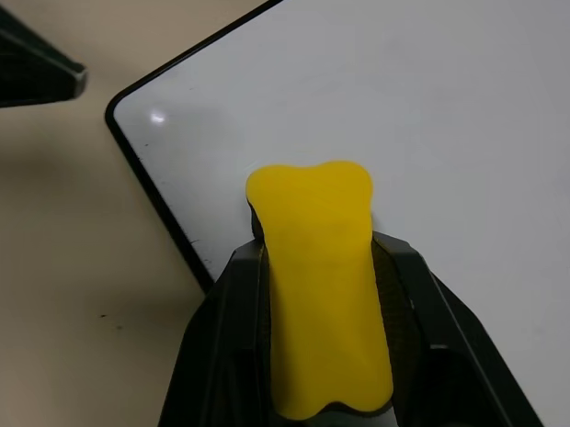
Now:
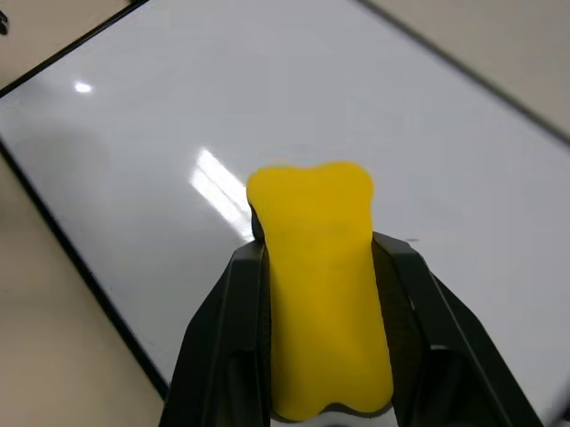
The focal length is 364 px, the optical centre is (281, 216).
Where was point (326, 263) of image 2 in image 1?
moved
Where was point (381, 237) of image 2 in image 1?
on the gripper
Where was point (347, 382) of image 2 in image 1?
moved
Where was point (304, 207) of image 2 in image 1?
moved
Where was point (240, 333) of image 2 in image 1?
on the gripper
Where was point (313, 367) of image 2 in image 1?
moved
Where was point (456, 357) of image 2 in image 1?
on the gripper
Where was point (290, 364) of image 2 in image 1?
moved
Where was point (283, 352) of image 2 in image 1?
moved
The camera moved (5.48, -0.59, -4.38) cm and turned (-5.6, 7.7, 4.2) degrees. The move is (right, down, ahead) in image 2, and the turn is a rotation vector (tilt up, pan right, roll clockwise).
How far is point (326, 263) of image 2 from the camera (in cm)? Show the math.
Same point in image 1: it moved, so can't triangulate
Estimated depth ≈ 9.1 cm
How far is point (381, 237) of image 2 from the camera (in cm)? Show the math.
Same point in image 1: it moves with the camera, so can't triangulate
Estimated depth ≈ 9.6 cm
